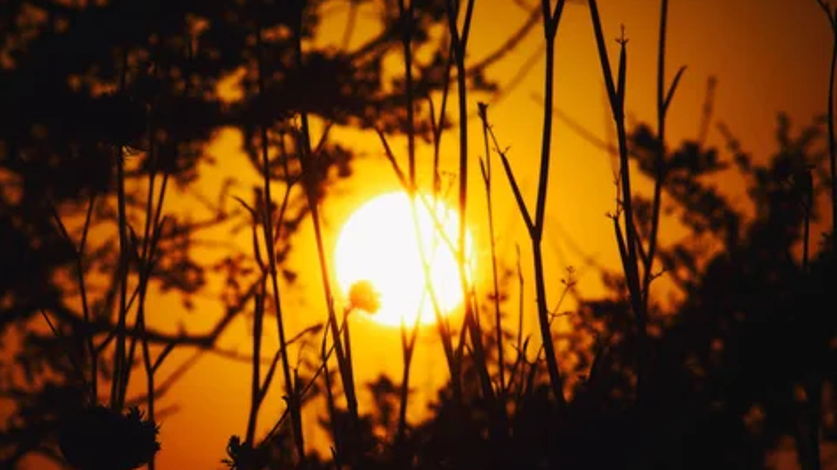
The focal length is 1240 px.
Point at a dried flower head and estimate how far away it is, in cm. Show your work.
Position in the image: (106, 440)
Edges: (59, 440), (157, 442)
Size in the image = √((157 - 59)² + (442 - 440)²) = 98 px
Actual size ≈ 5.5 cm
Distance = focal length · actual size / size in the image = 1240 · 5.5 / 98 = 69.6 cm
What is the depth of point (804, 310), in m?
0.51
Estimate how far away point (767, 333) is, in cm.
50.6
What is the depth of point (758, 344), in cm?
50.8
